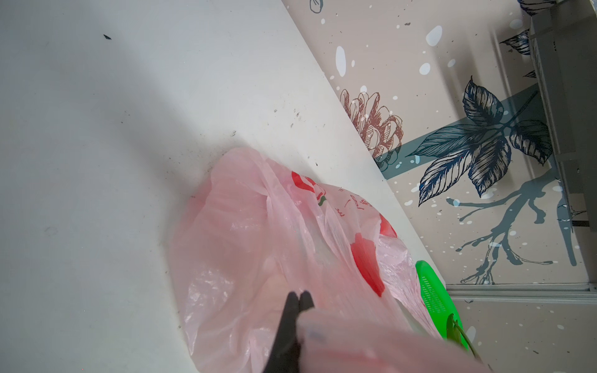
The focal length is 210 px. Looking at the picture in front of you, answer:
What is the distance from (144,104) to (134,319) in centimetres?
18.4

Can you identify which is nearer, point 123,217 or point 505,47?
point 123,217

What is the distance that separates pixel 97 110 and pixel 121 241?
0.110 meters

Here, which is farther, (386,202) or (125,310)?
(386,202)

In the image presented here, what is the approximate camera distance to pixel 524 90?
45.6 centimetres

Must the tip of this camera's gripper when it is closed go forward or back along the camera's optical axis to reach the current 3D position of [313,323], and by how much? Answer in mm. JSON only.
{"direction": "back", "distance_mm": 20}

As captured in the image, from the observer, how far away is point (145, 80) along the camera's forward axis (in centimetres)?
22.0

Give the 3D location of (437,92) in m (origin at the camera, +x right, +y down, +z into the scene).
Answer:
(0.344, -0.205, 0.514)

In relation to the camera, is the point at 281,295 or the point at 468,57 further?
the point at 468,57

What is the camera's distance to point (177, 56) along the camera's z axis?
10.07 inches

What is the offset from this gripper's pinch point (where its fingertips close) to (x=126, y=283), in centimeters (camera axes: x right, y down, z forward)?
(-13.5, 2.4, 7.2)

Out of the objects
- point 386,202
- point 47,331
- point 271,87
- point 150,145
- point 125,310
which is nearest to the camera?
point 47,331

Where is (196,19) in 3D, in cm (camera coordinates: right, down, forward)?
(-14.1, -21.4, 29.5)

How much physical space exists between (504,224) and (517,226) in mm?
30

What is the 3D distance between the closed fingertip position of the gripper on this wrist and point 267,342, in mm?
88

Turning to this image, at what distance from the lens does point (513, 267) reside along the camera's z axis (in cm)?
71.4

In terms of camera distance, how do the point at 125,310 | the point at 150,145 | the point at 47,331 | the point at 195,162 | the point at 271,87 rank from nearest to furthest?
the point at 47,331, the point at 125,310, the point at 150,145, the point at 195,162, the point at 271,87

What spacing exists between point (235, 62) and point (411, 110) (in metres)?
0.461

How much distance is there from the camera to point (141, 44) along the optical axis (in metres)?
0.228

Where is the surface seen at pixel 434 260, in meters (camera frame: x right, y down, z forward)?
(0.538, 0.289, 0.824)

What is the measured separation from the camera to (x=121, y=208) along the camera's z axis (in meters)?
0.177

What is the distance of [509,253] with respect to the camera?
27.18 inches

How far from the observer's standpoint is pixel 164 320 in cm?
17.7

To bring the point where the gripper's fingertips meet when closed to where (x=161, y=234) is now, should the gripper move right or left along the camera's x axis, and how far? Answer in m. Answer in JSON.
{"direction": "left", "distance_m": 0.124}

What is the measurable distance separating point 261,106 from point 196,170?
0.530 ft

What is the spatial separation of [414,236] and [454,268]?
24.8 cm

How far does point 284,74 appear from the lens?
1.379ft
